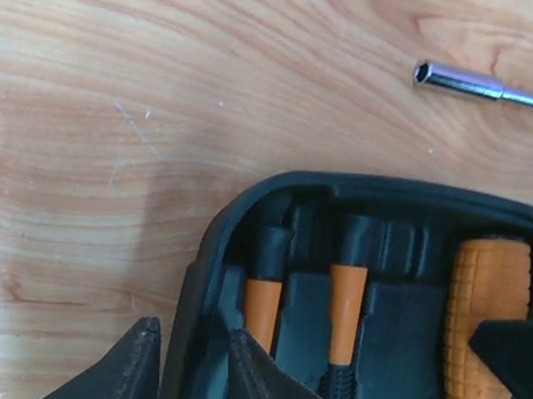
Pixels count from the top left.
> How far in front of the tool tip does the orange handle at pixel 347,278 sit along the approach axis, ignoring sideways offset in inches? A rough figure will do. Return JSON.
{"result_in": 1}
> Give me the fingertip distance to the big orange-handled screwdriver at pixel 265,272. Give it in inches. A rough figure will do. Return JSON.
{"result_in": 1}
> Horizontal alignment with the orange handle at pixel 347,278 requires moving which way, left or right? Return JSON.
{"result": "right"}
